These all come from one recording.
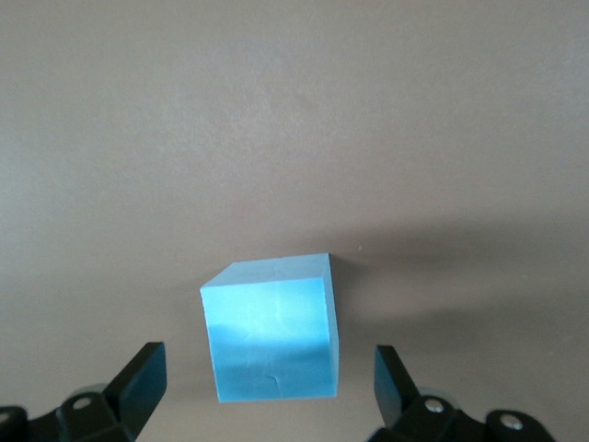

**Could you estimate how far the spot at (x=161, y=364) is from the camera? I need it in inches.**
approximately 5.8 inches

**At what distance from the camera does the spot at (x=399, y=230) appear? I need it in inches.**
approximately 8.5 inches

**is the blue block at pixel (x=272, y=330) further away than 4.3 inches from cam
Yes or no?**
yes

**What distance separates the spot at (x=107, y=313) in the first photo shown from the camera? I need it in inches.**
approximately 9.6 inches

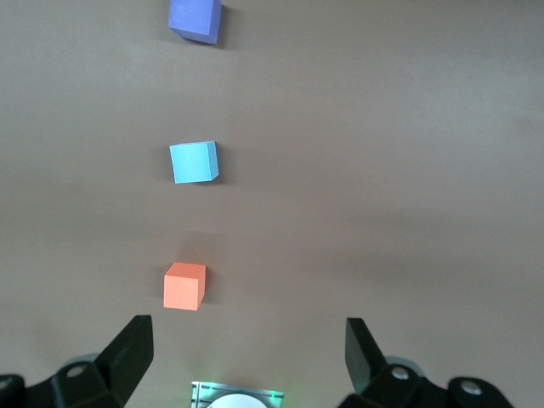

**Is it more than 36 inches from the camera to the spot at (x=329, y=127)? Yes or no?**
no

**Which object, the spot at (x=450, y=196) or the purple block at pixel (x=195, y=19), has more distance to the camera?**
the spot at (x=450, y=196)

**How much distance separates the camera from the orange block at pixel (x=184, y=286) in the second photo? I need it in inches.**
approximately 22.7 inches

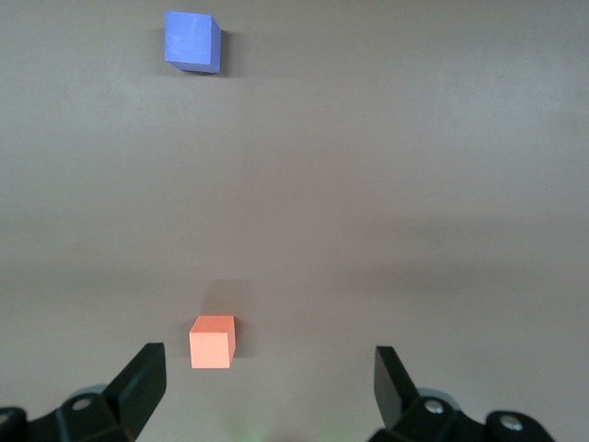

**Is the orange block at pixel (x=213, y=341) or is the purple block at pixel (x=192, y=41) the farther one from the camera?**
the orange block

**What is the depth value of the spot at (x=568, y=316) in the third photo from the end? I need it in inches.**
approximately 8.3 inches

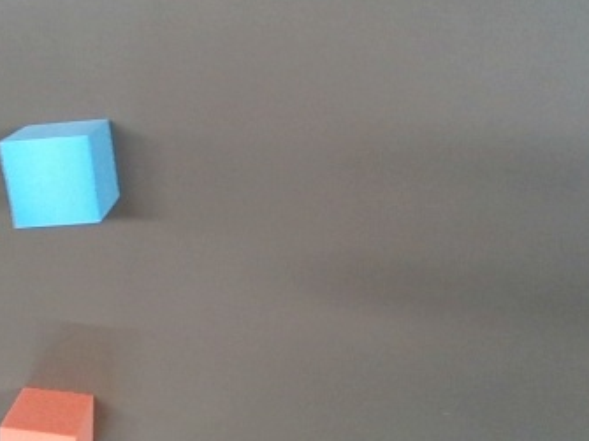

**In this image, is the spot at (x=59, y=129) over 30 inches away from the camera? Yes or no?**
no

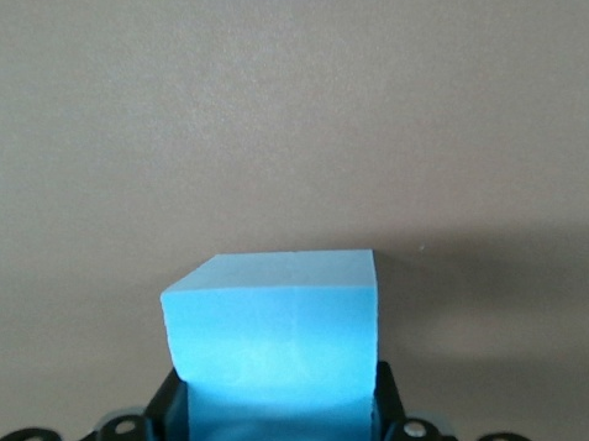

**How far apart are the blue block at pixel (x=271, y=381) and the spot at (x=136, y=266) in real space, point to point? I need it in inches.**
approximately 3.6 inches

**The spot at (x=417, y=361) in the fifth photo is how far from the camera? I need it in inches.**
approximately 7.4 inches

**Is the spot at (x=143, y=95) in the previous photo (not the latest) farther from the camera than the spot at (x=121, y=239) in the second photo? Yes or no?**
no

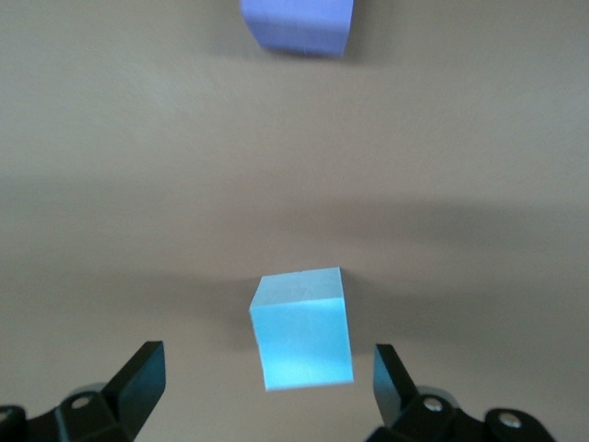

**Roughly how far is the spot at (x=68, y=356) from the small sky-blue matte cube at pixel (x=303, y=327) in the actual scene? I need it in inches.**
approximately 8.9 inches

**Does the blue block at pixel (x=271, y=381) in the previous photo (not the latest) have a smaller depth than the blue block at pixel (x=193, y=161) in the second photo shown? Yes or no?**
yes

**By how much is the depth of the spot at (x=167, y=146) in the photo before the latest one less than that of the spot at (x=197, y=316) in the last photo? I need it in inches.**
4.0 inches

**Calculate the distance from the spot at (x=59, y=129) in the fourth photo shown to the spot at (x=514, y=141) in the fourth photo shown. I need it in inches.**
approximately 12.7 inches

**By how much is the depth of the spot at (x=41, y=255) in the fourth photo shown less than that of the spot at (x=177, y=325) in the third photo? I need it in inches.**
3.9 inches

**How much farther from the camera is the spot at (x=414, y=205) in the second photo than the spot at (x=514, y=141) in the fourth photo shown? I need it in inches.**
3.5 inches

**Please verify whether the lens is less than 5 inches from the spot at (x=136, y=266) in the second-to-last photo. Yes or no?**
no

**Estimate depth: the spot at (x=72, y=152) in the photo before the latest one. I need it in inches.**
approximately 7.8 inches

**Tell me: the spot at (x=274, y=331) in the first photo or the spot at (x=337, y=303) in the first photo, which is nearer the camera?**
the spot at (x=274, y=331) in the first photo

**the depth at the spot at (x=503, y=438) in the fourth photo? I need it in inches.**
approximately 23.2 inches

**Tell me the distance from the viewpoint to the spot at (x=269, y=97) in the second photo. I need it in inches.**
approximately 21.7 inches

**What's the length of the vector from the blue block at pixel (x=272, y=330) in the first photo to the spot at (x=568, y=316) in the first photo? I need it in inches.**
approximately 7.0 inches

